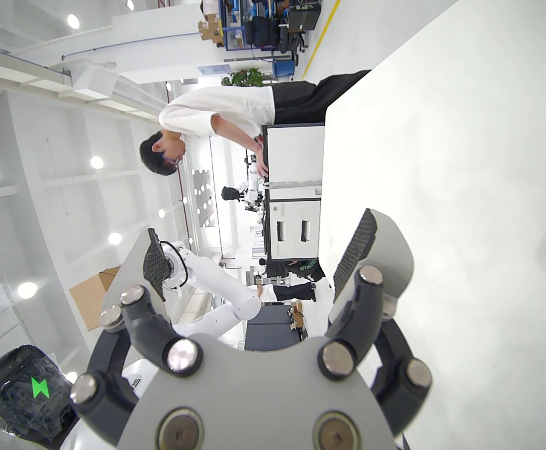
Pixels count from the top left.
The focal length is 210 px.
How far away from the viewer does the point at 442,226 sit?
24 centimeters

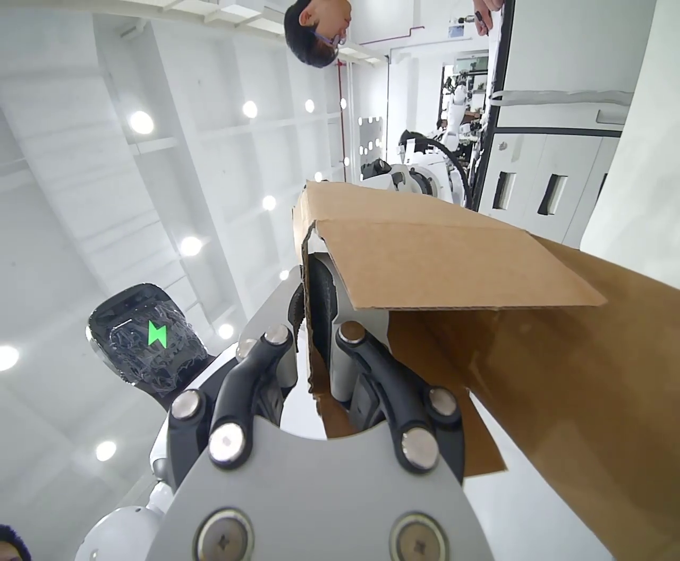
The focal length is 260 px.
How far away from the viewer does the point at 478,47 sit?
502 centimeters

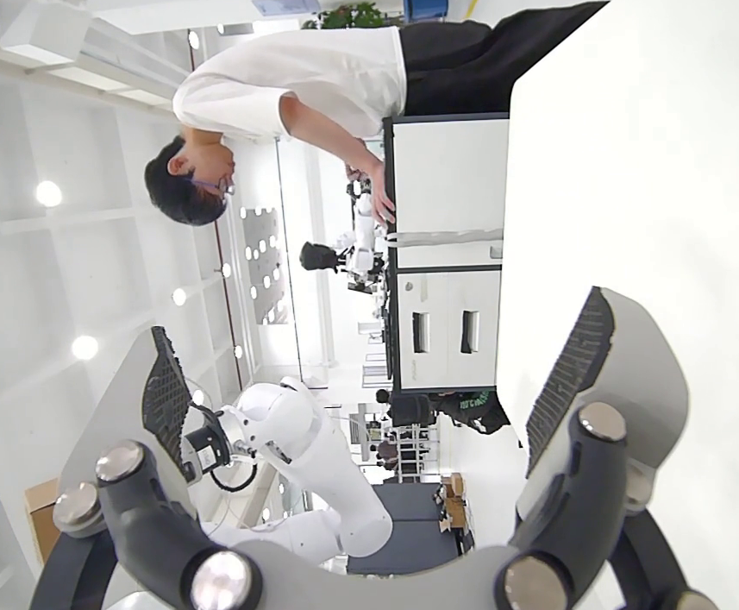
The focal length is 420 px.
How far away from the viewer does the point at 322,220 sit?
745 centimeters

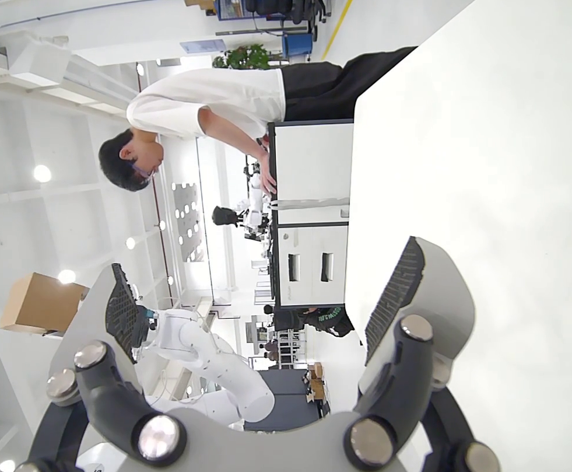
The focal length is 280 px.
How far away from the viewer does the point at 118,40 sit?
510 centimeters

